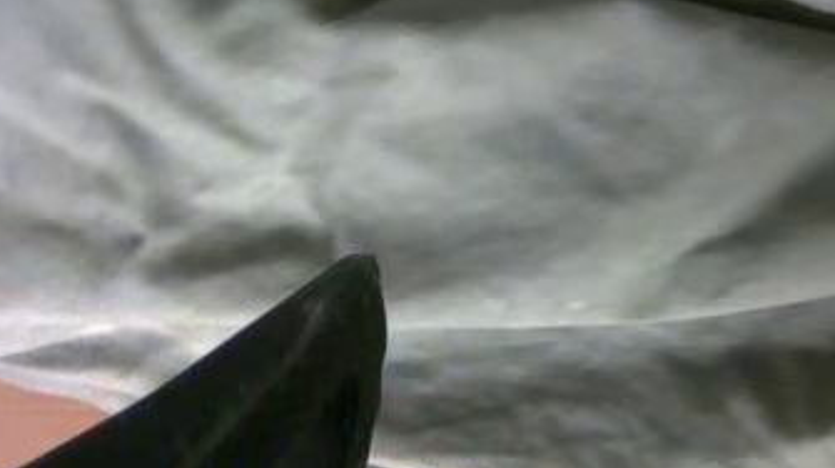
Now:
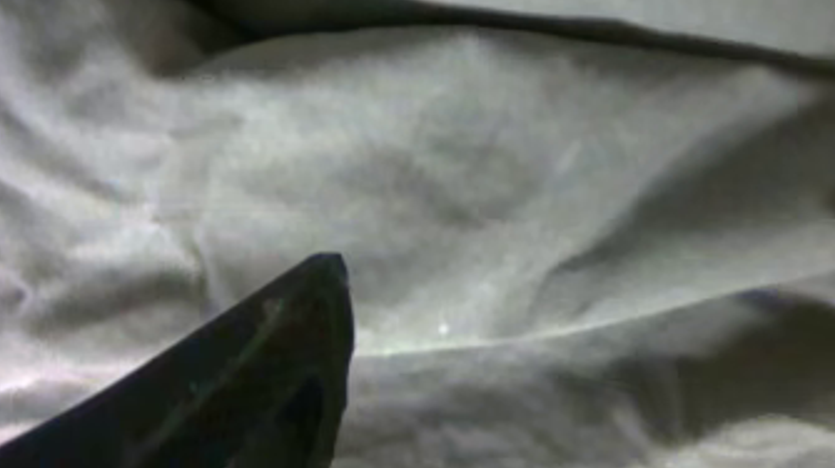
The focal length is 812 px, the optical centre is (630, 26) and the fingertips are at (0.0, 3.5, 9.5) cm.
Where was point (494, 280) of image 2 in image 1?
[634, 257]
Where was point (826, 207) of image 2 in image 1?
out of view
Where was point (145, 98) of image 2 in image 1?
[301, 43]
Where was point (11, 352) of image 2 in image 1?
[125, 297]
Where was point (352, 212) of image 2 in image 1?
[491, 177]
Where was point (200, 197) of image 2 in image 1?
[336, 151]
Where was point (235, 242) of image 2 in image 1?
[366, 201]
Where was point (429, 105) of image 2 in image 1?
[583, 71]
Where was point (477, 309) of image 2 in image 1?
[612, 287]
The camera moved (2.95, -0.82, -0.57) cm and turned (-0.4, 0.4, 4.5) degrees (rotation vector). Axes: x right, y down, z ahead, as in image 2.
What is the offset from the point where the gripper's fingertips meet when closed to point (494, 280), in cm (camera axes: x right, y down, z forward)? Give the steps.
Match in image 1: (634, 257)
Lens distortion: small
Without the rotation = (634, 257) rotated by (0.4, -0.4, -4.5) degrees = (646, 250)
Shift in x = 646 - 494 = 152 px
Pixels from centre = 646 - 630 = 16 px
Depth = (focal length * move right - pixels from centre * move ahead) / shift = (812 * 2.95 - 16 * (-0.57)) / 152 = (2395.4 - (-9.12)) / 152 = 2404.52 / 152 = 15.8 cm
Right of the camera = (x - centre x) * depth / focal length = (494 - 630) * 15.8 / 812 = -2.6 cm
Down from the camera = (y - centre y) * depth / focal length = (280 - 26) * 15.8 / 812 = 4.9 cm
From the fingertips = (right, down, depth) - fingertips = (-2.6, 4.9, 15.8) - (0.0, 3.5, 9.5) = (-2.6, 1.4, 6.3) cm
Would the fingertips close on that exact spot? no
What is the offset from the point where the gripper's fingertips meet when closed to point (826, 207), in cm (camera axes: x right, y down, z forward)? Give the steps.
Match in image 1: out of view, so can't triangulate
Depth by eye: about 15.3 cm
Right of the camera = (x - centre x) * depth / focal length = (826 - 630) * 15.3 / 812 = 3.7 cm
Down from the camera = (y - centre y) * depth / focal length = (207 - 26) * 15.3 / 812 = 3.4 cm
From the fingertips = (right, down, depth) - fingertips = (3.7, 3.4, 15.3) - (0.0, 3.5, 9.5) = (3.7, -0.1, 5.8) cm
Would the fingertips close on that exact spot? no
